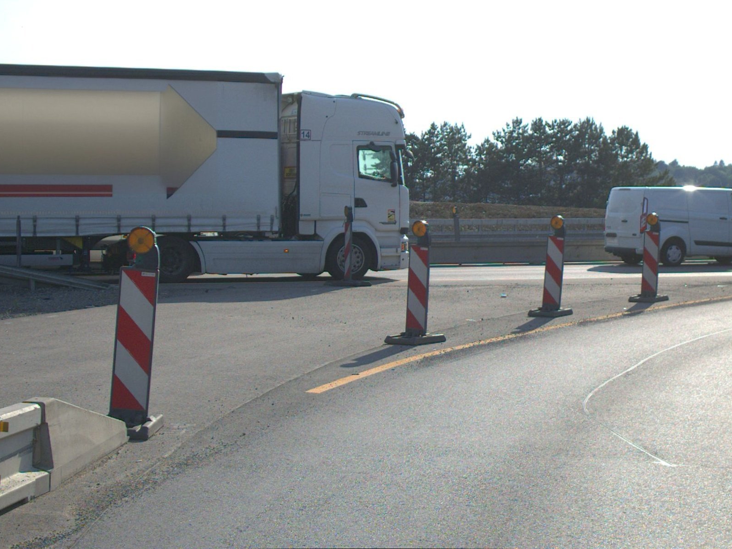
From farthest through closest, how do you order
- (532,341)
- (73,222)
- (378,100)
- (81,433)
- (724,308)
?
1. (378,100)
2. (73,222)
3. (724,308)
4. (532,341)
5. (81,433)

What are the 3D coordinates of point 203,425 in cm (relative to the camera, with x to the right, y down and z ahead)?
(-123, 113, 1189)

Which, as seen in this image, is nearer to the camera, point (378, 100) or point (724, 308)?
point (724, 308)

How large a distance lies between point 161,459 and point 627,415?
461 cm

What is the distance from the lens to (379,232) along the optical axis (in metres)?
31.4

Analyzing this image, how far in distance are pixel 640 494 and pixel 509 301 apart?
1658 cm

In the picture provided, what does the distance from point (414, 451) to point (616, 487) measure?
1827 mm

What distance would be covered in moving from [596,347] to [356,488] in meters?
10.1

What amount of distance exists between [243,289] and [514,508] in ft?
62.4

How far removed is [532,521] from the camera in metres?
8.62

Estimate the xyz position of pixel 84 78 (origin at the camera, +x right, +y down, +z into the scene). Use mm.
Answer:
(-5199, -3599, 28935)

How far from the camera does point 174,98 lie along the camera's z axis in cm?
2967

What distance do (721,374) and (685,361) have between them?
95cm

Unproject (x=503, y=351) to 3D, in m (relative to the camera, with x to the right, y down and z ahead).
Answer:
(1.62, 0.90, 18.39)

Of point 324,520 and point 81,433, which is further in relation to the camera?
point 81,433

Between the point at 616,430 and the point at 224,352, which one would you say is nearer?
the point at 616,430

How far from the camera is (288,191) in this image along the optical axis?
30.7 metres

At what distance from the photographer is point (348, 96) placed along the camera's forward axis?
104ft

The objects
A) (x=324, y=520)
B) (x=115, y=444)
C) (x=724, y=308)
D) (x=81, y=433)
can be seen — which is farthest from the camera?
(x=724, y=308)

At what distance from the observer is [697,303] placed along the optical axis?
86.1 feet

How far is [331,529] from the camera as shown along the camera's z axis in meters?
8.23

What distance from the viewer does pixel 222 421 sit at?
40.4 feet

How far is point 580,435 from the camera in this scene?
1214cm
